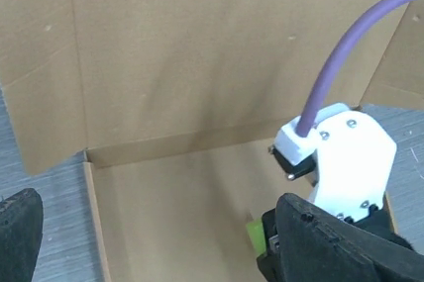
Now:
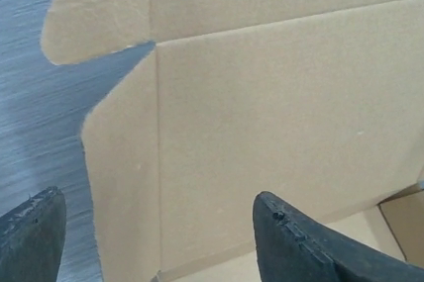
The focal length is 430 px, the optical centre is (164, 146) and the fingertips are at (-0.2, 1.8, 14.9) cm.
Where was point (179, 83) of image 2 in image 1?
out of view
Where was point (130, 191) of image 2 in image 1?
[39, 51]
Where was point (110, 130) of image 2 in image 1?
out of view
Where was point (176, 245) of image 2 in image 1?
[101, 124]
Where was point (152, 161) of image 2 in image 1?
[66, 28]
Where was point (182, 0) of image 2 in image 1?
out of view
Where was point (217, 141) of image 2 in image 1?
[135, 19]
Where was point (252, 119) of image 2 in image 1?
[170, 1]
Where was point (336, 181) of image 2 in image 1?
[267, 87]
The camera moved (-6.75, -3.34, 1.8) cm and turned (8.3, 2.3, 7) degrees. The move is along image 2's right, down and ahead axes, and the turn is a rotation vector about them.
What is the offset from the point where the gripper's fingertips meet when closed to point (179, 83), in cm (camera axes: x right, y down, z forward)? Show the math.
Same point in image 1: out of view, so can't triangulate
Depth ≈ 21.9 cm
Right of the camera = (x - centre x) * depth / focal length = (179 - 164) * 21.9 / 430 = 0.8 cm
Down from the camera = (y - centre y) * depth / focal length = (83 - 146) * 21.9 / 430 = -3.2 cm
Offset = (right, down, depth) - fingertips = (0.8, -3.2, 21.9) - (-0.2, 1.8, 14.9) = (1.0, -5.0, 7.0) cm
Between the fingers? no
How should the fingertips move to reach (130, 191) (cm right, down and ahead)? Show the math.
Same point in image 1: (39, 51)
Lens distortion: small
Without the rotation = (39, 51) rotated by (-8.3, -2.3, -7) degrees = (16, 131)
Disparity in x = 16 - 130 = -114 px
Pixels from centre = 16 - 164 = -148 px
Depth = (focal length * move right - pixels from centre * move ahead) / disparity = (430 * (-6.75) - (-148) * 1.8) / (-114) = (-2902.5 - (-266.4)) / (-114) = -2636.1 / (-114) = 23.1 cm
Right of the camera = (x - centre x) * depth / focal length = (130 - 164) * 23.1 / 430 = -1.8 cm
Down from the camera = (y - centre y) * depth / focal length = (191 - 146) * 23.1 / 430 = 2.4 cm
Offset = (right, down, depth) - fingertips = (-1.8, 2.4, 23.1) - (-0.2, 1.8, 14.9) = (-1.6, 0.6, 8.2) cm
Between the fingers? no
